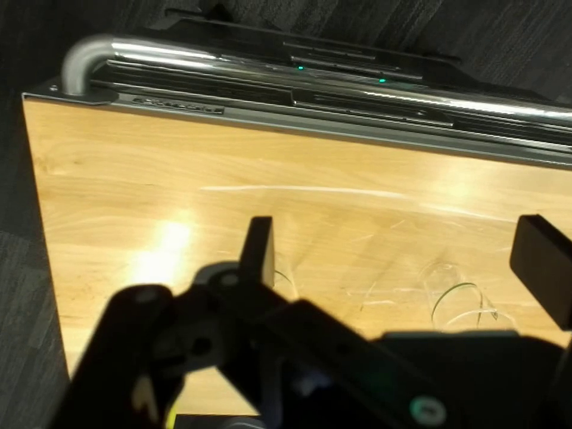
**Is pixel column 550, row 271 more remote from the camera than pixel column 269, row 341? (yes/no)**
Yes.

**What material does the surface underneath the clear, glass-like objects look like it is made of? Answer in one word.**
Wood

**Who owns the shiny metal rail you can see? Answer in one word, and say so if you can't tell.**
Unknown

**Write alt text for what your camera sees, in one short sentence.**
A dark gripper hovers over a light wooden surface with clear, glass-like objects on it and a shiny metal rail along its edge.

**How far into the scene is the metal handle at pixel column 357, row 90, counting from the camera?**
0.466 m.

**Please report the distance between the lens and pixel column 83, row 309.**
0.562 m.

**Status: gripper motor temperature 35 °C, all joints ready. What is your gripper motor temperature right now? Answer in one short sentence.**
My gripper motor temperature is 35 °C.

